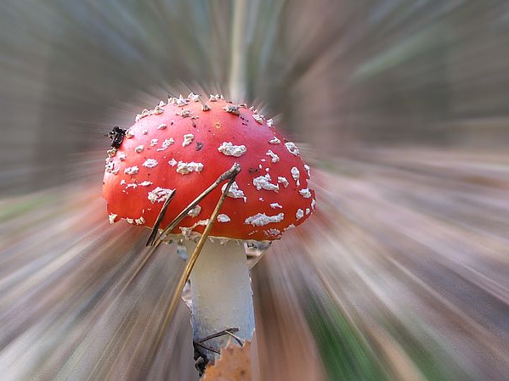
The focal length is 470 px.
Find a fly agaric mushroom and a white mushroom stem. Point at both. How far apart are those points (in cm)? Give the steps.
Fly agaric mushroom: at (189, 173), depth ≈ 15.7 cm
White mushroom stem: at (221, 293), depth ≈ 18.9 cm
Difference in the image plane ≈ 5.1 cm
Depth difference = 18.9 − 15.7 = 3.2 cm
Total distance = √(difference in the image plane² + depth difference²) = √(5.1² + 3.2²) = 6.0 cm
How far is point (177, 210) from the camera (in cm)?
15.5
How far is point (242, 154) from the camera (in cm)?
16.4
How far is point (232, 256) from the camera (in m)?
0.189
